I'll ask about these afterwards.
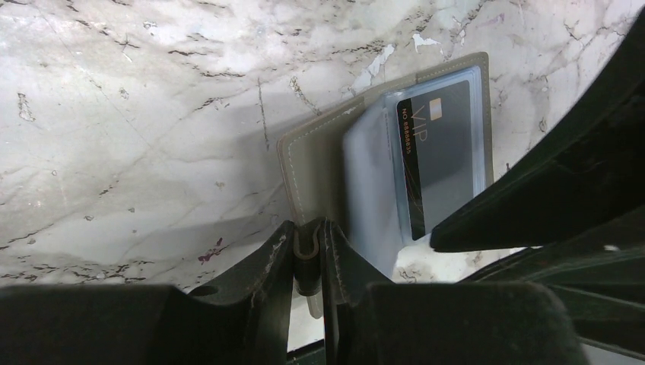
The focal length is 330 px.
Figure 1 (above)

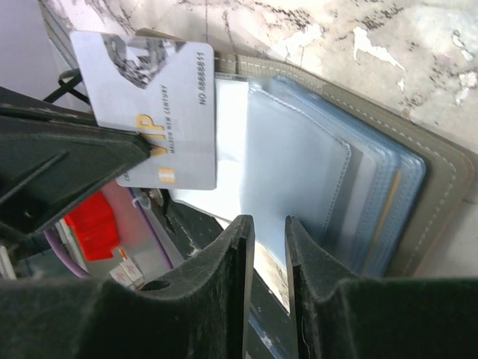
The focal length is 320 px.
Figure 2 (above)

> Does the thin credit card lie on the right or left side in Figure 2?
Left
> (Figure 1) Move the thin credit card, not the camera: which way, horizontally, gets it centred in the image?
Left
